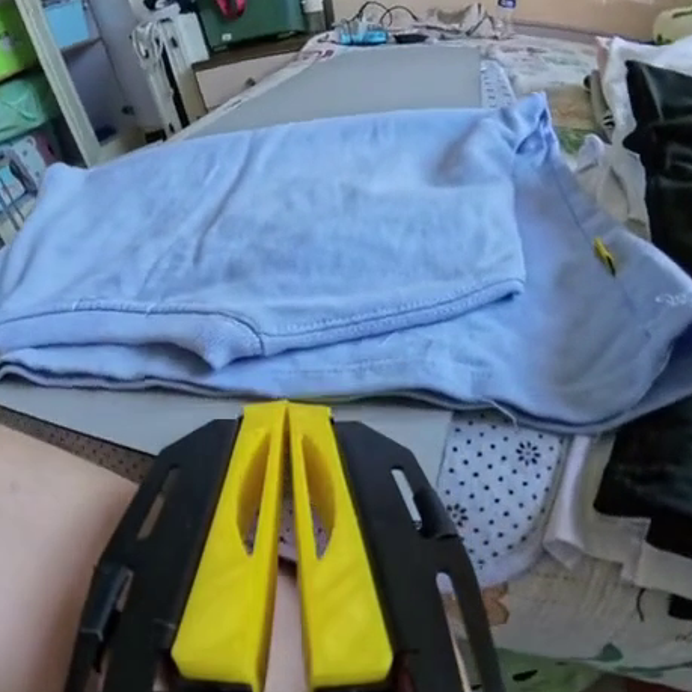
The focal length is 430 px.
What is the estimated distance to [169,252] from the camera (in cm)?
35.2

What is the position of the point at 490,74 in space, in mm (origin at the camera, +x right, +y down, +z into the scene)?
(373, -690, 957)

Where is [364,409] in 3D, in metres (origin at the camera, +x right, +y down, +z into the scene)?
(0.010, 0.034, 0.231)

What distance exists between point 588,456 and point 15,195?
272.4 centimetres

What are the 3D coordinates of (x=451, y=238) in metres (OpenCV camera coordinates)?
(0.080, -0.081, 0.318)

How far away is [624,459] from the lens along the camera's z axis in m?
0.194

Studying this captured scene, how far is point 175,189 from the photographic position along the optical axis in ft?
1.467

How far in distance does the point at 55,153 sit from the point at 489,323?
10.776 ft

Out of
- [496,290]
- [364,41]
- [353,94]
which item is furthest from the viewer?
[364,41]

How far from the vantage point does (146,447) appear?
0.694 ft

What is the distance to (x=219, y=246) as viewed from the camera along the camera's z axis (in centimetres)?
34.7

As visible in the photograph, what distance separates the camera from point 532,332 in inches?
10.25

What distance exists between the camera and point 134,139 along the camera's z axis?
2983mm

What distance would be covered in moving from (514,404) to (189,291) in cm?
23.4

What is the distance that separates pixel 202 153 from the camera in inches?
19.01

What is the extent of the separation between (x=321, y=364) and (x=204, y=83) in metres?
2.438

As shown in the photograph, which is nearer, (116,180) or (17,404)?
(17,404)

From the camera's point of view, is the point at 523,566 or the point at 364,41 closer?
the point at 523,566

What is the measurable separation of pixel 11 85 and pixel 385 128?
2.879 meters

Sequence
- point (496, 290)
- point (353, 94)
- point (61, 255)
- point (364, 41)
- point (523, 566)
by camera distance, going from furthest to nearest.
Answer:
point (364, 41) > point (353, 94) > point (61, 255) > point (496, 290) > point (523, 566)

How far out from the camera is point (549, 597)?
0.620 feet

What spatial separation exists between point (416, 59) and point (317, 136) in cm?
103.4

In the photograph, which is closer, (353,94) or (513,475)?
(513,475)
